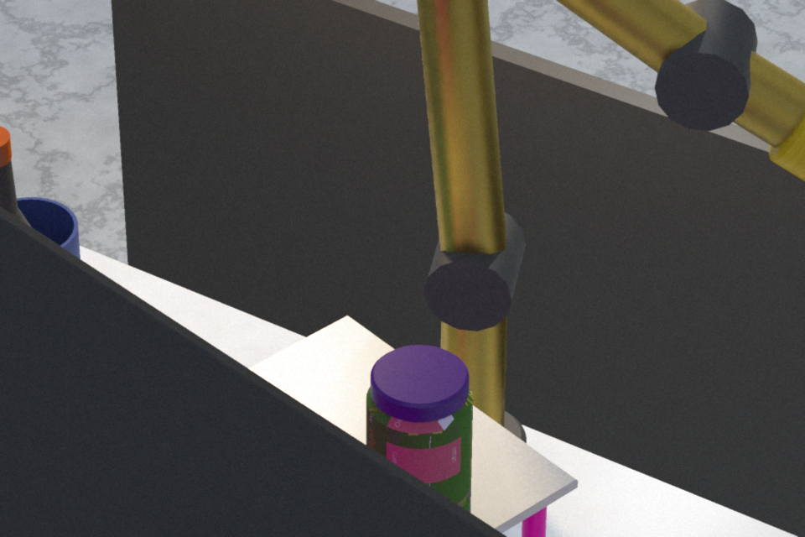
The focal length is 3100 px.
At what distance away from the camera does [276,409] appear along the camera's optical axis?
1.727 meters

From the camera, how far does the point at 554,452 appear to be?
2.347 meters

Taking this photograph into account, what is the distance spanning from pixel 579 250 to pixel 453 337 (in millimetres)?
444

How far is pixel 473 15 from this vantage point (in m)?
2.067

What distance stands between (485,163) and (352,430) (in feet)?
0.706

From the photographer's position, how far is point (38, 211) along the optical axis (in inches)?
95.82

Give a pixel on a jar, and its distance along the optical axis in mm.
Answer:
[423,417], 1876 mm

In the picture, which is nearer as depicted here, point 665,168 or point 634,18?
point 634,18

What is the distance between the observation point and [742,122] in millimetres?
2083

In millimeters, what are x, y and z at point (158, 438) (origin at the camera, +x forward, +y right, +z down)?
(1835, -145, 101)

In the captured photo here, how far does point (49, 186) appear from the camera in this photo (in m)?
3.974

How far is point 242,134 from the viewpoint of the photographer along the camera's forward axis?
2.811m

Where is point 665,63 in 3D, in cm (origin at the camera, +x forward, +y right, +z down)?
(205.6, 17.4, -13.6)

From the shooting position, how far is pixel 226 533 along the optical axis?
182.6 cm

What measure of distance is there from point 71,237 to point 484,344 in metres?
0.361

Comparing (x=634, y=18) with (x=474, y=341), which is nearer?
(x=634, y=18)

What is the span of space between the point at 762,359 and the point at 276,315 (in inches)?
20.68
